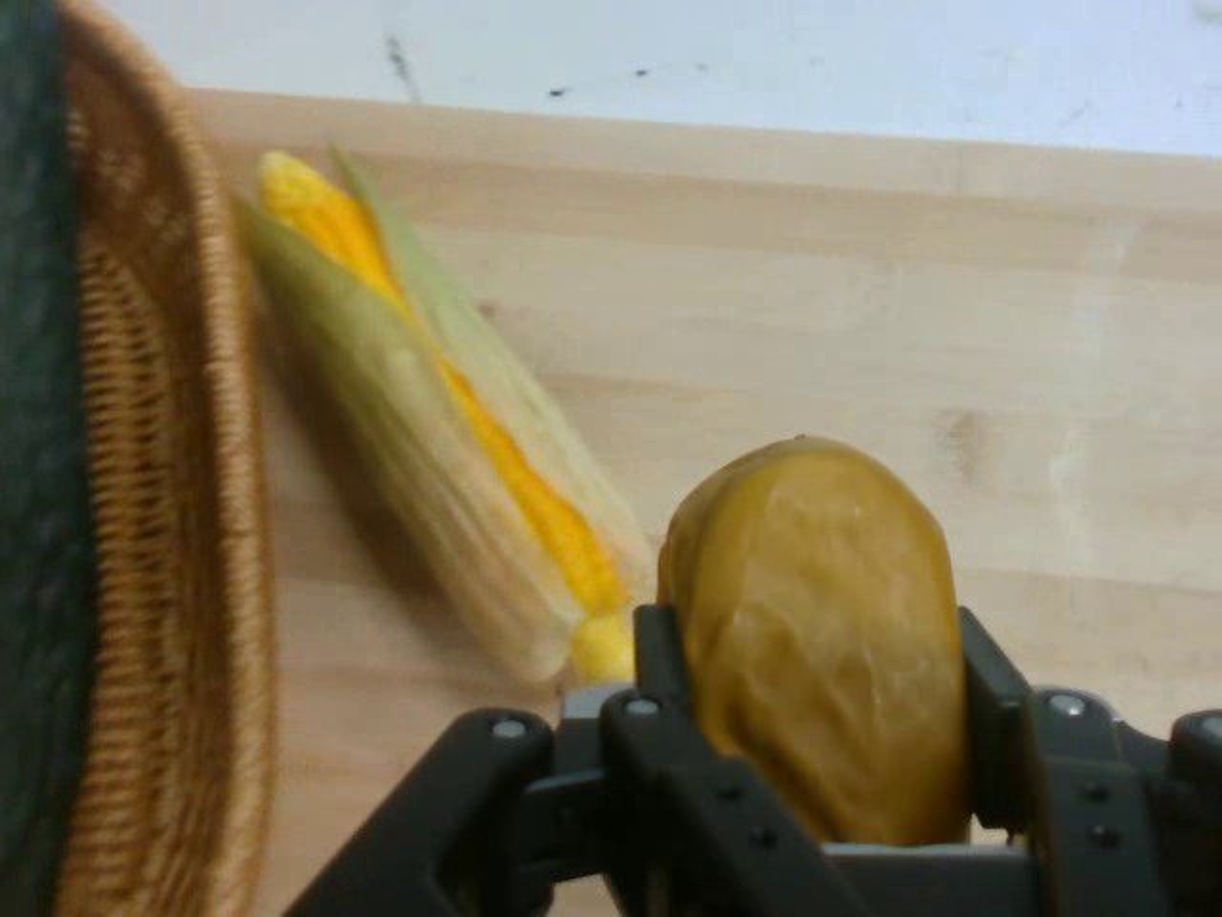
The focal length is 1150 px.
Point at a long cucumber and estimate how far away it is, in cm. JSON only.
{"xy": [35, 478], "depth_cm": 29.2}
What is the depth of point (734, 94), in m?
0.394
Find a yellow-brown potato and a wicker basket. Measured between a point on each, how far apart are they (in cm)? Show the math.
Yellow-brown potato: pixel (820, 629), depth ~ 15.4 cm
Wicker basket: pixel (165, 514), depth ~ 35.0 cm
Gap across the image ~ 16.2 cm
Depth gap = 35.0 - 15.4 = 19.6 cm
Straight-line distance = sqrt(gap across the image**2 + depth gap**2) = sqrt(16.2**2 + 19.6**2) = 25.4 cm
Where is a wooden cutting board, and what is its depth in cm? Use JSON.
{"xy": [862, 287], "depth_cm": 36.6}
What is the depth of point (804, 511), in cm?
16.6
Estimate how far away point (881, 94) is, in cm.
39.0
